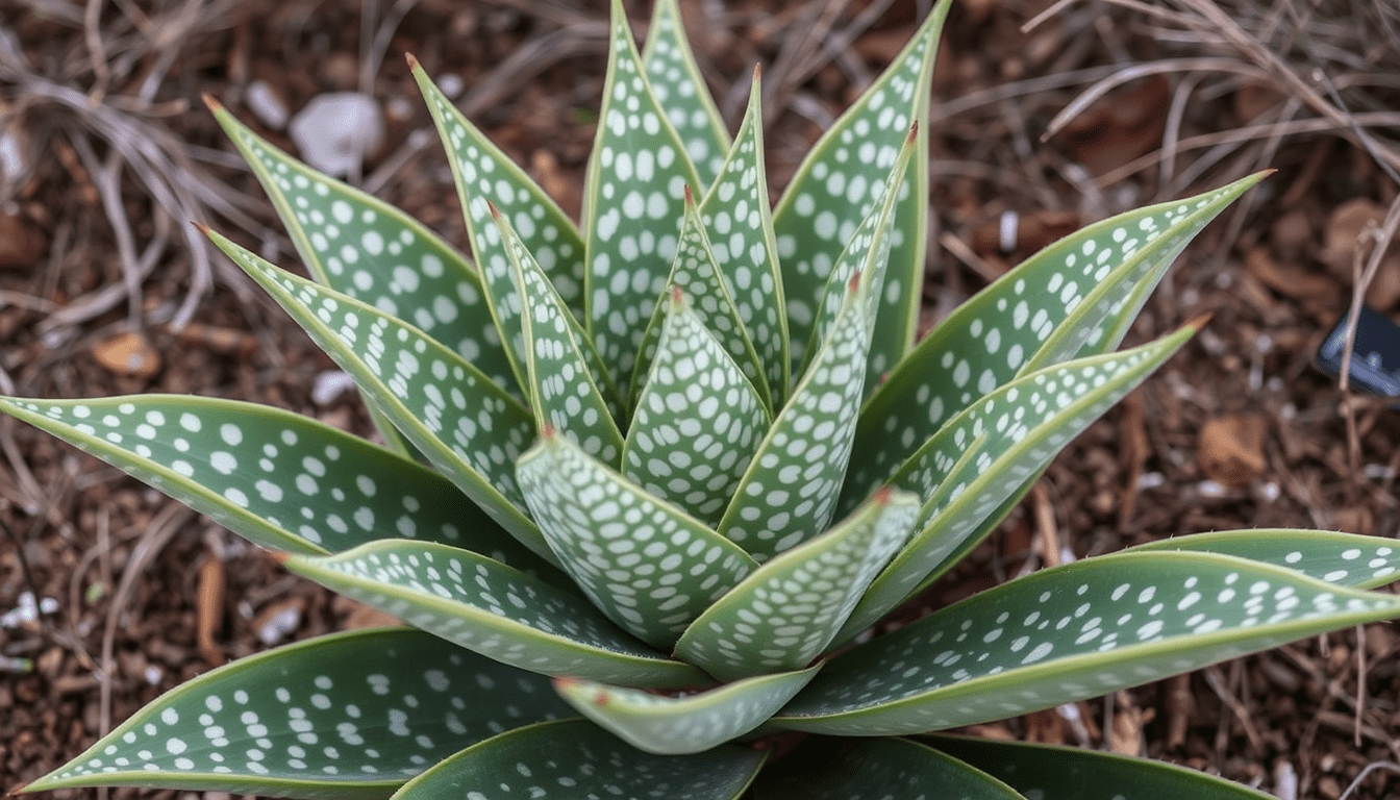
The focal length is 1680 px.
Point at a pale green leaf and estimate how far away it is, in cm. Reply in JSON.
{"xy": [491, 611], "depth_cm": 38.0}
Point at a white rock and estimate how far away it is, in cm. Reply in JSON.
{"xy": [338, 130], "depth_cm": 65.9}
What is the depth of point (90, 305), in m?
0.613
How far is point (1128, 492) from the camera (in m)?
0.570
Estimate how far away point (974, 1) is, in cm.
66.1
